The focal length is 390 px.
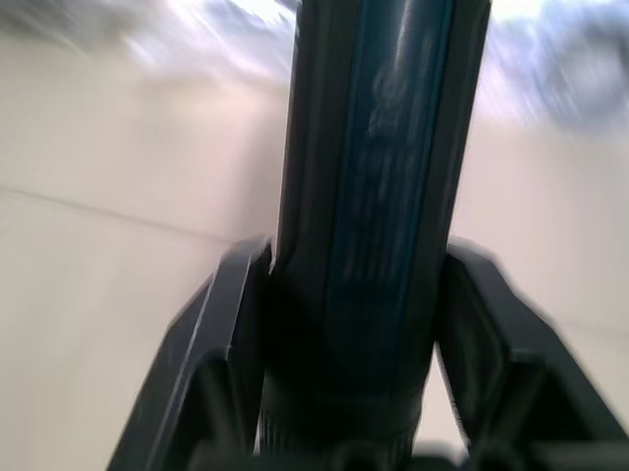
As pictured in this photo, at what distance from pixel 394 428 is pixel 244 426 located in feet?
0.103

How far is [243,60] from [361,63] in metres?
0.174

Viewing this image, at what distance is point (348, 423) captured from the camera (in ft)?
0.244

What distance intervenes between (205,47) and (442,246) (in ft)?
0.660

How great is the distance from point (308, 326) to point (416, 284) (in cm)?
2.1

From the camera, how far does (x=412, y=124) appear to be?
6.2 cm

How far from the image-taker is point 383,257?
0.215ft

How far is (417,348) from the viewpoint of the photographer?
2.90 inches

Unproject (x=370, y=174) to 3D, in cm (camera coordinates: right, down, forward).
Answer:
(0.9, -1.0, 6.3)

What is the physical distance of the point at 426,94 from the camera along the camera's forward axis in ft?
0.201

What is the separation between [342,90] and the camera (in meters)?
0.062

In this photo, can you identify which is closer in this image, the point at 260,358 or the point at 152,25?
the point at 260,358

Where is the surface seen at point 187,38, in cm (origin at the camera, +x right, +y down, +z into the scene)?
(-7.4, -11.3, 22.1)

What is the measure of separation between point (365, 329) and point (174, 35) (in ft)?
0.734

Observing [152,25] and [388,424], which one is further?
[152,25]

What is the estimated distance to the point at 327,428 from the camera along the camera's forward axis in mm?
75

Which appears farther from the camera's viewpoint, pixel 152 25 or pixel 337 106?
pixel 152 25

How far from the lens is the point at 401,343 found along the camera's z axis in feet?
0.234

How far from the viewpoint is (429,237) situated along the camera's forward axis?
68 millimetres

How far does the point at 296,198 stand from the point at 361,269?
0.017 m

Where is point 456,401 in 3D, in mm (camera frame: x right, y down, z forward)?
(26, 31, 71)
